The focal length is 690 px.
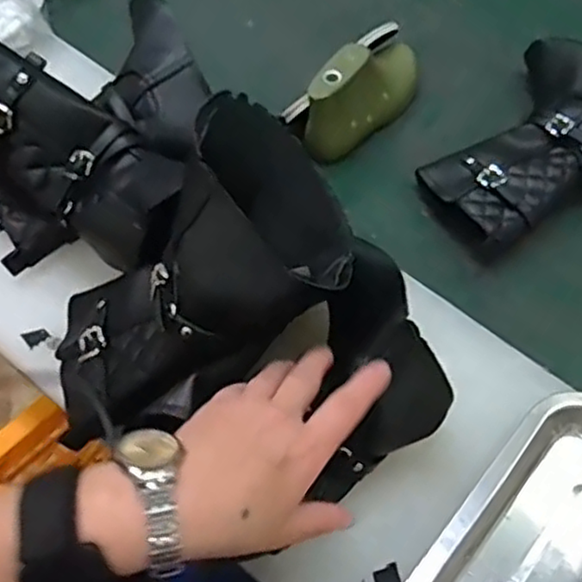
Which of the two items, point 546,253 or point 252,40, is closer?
point 546,253

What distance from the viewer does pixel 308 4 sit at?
0.792 m

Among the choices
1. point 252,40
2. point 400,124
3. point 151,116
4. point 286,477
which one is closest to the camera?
point 286,477

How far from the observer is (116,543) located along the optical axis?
29.6cm

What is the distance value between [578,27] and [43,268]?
61.1cm

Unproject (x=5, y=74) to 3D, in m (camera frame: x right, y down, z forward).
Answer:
(-0.192, -0.145, 0.490)

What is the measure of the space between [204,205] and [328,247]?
0.101 meters

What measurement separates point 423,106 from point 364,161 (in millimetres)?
95

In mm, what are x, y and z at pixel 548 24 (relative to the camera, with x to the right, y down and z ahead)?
(281, -289, 774)

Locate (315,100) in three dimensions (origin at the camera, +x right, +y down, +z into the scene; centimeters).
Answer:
(2.2, -16.5, 62.0)

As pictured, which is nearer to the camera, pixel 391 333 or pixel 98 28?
pixel 391 333

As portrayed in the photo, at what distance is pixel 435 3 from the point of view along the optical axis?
80.0 cm

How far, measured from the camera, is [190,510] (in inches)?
12.11

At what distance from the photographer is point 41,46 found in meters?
0.664

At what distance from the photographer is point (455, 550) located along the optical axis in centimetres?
40.8

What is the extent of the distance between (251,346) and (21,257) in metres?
0.218

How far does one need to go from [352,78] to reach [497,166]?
14.7cm

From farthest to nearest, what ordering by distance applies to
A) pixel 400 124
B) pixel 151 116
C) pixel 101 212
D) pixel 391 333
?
pixel 400 124
pixel 151 116
pixel 101 212
pixel 391 333

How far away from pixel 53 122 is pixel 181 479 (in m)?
0.302

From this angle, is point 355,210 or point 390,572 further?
point 355,210

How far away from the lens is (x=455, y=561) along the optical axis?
1.349ft

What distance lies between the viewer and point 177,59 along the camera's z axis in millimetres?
572

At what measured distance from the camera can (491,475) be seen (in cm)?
43.5
